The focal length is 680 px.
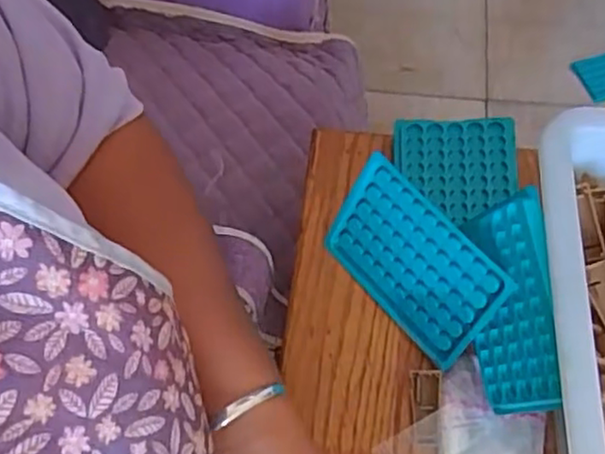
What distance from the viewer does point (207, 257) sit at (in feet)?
1.209

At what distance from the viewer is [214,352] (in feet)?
1.096

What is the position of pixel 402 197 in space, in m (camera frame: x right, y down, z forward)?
(0.069, -0.021, 0.466)

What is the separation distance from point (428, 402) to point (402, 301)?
0.235ft

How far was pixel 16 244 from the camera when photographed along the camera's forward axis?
0.685ft

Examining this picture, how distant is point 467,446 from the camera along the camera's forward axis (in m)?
0.449

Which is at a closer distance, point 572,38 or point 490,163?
point 490,163

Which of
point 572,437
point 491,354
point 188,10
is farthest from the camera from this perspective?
point 188,10

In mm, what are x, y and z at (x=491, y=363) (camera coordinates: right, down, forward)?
(126, 91, 448)

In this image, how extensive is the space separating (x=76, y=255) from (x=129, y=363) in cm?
4.1

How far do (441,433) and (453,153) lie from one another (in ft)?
0.682

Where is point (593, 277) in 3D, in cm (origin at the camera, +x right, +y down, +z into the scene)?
(18.0, 3.1, 41.6)

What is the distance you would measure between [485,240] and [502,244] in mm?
14

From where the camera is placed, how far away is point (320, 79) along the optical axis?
0.708 m

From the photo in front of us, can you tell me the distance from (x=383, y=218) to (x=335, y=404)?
13.6cm

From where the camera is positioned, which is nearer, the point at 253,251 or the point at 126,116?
the point at 126,116

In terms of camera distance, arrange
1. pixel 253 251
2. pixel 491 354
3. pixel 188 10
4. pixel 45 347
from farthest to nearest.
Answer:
pixel 188 10 > pixel 253 251 > pixel 491 354 > pixel 45 347

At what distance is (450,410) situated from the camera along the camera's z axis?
458mm

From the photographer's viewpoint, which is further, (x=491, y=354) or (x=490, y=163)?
(x=490, y=163)

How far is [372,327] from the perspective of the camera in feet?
1.621

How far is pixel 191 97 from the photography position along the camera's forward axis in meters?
0.685

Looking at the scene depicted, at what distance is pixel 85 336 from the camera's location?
0.726 ft

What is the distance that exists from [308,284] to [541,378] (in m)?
0.180
